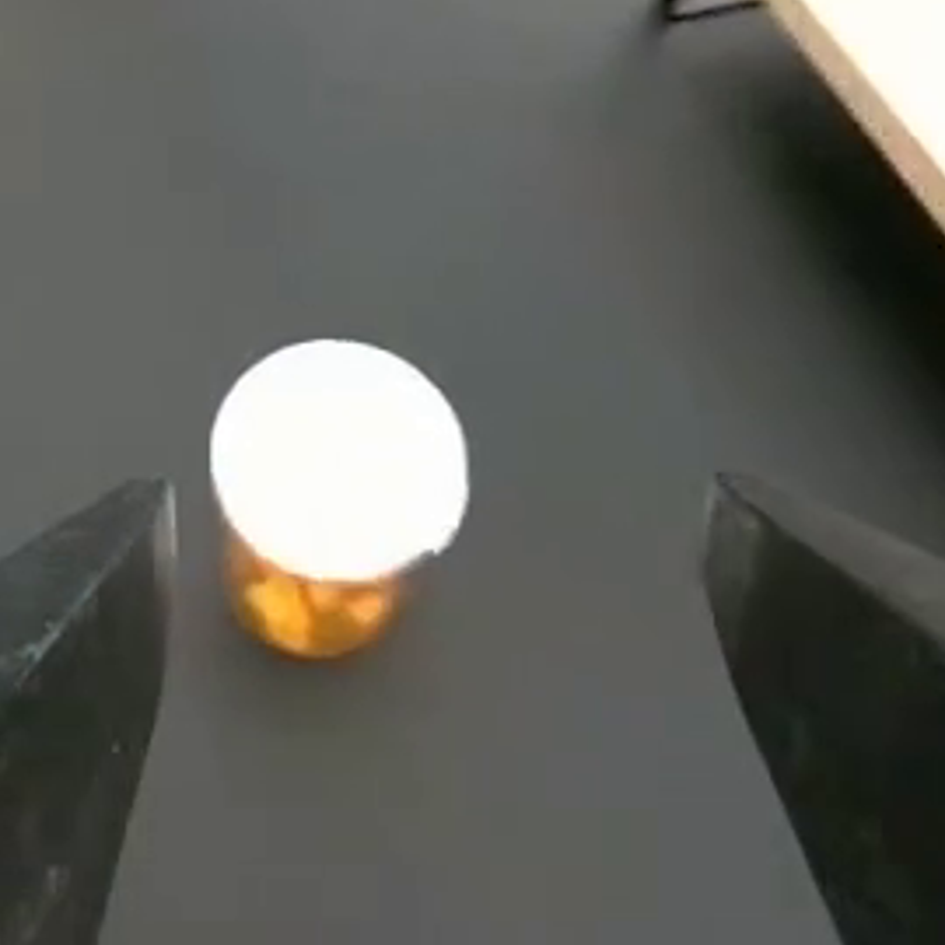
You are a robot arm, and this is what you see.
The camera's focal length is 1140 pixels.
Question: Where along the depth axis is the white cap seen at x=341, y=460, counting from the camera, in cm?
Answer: Roughly 20.5 cm.

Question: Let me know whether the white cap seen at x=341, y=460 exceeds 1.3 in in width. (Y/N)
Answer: Y.

